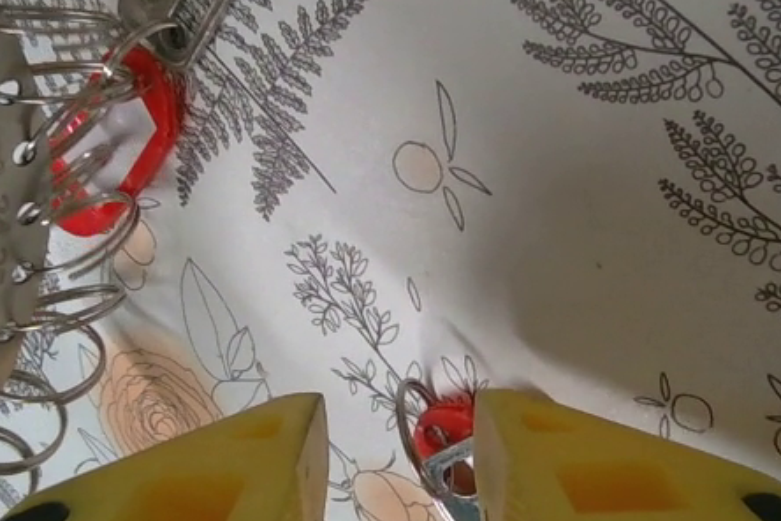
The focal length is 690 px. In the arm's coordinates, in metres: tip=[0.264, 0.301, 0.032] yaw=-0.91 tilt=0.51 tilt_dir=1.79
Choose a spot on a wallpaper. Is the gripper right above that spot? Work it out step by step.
Wallpaper: at (565, 97)
Going straight down, the gripper lands at: (455, 354)
Error right in the picture: about 0.016 m
Error up in the picture: about 0.042 m
Picture right, in the arm's axes = (cos(yaw), sin(yaw)) = (cos(-0.91), sin(-0.91)) = (0.614, -0.790)
Picture up, in the arm's axes = (-sin(yaw), cos(yaw)) = (0.790, 0.614)
Move = error right * picture right + error up * picture up = 0.016 * (0.614, -0.790) + 0.042 * (0.790, 0.614) = (0.043, 0.013) m
Target = tip + move = (0.264, 0.301) + (0.043, 0.013) = (0.307, 0.314) m
Length of the move = sqrt(0.043^2 + 0.013^2) = 0.045 m
Lined up (within 0.02 m)? 0.045 >= 0.02, so no
